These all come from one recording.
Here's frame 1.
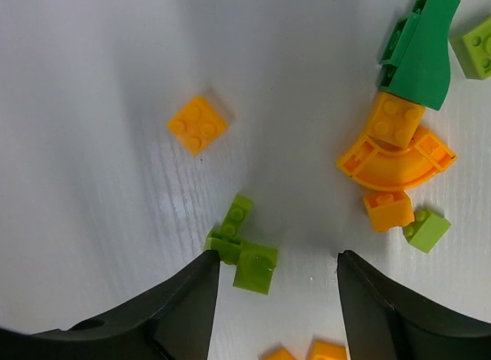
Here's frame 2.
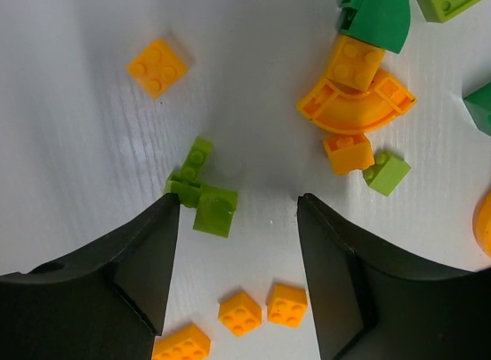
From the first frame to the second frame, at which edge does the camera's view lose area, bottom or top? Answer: Top.
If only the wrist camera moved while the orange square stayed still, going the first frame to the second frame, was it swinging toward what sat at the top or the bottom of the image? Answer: The bottom.
